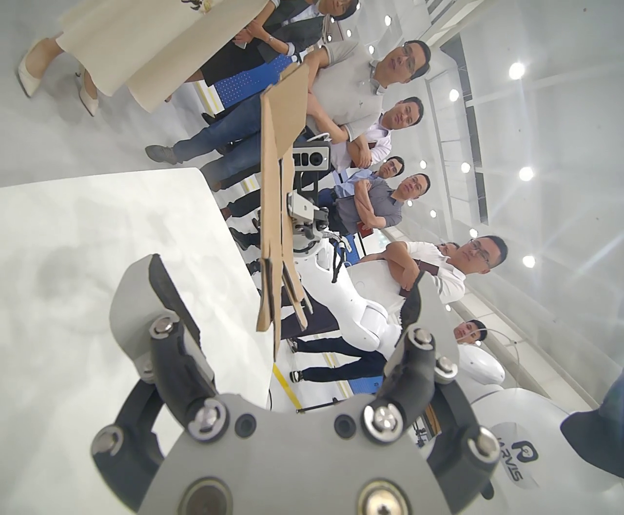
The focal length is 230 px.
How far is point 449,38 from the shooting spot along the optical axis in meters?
3.00

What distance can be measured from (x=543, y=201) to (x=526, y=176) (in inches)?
15.31

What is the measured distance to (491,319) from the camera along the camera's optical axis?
4.09 meters

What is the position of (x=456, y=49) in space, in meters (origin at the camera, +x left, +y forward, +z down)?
(-2.248, 3.059, -3.025)

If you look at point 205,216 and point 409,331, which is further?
point 205,216

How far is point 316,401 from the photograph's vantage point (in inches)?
104.60

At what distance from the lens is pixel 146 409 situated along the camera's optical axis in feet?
0.24

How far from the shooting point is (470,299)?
4.58 meters

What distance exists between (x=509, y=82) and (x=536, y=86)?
0.38 m

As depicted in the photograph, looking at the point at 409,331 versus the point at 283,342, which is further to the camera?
the point at 283,342

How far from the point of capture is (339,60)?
1.16m

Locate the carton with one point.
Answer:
[271,220]

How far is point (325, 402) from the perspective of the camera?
9.615 feet

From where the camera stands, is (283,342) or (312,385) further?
(312,385)

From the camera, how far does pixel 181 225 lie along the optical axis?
1.556ft

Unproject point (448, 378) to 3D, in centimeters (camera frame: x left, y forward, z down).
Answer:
(-4.8, 7.3, 3.8)

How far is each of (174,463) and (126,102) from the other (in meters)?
1.93

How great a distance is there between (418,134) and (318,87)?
4507mm
